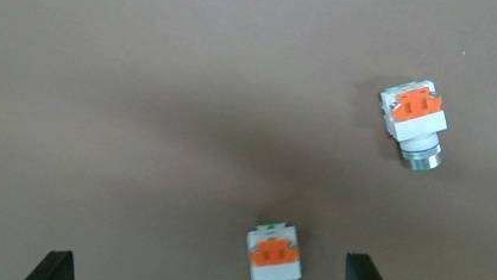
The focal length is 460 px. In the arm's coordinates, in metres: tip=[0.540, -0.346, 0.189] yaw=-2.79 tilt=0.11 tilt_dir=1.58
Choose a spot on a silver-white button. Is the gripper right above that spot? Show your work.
Silver-white button: pixel (275, 263)
Where the gripper would land: (236, 119)
Offset right in the image ≈ 0.028 m
Offset up in the image ≈ -0.105 m
Image right, in the arm's axes = (cos(yaw), sin(yaw)) = (cos(-2.79), sin(-2.79)) = (-0.939, -0.344)
Image up, in the arm's axes = (-sin(yaw), cos(yaw)) = (0.344, -0.939)
Move = offset right × image right + offset up × image up = 0.028 × (-0.939, -0.344) + (-0.105) × (0.344, -0.939) = (-0.062, 0.089) m
Goal = tip + move = (0.540, -0.346) + (-0.062, 0.089) = (0.478, -0.257) m
Distance to move = √((-0.062)² + 0.089²) = 0.108 m
Lined up (within 0.02 m)? 0.108 ≥ 0.02, so no
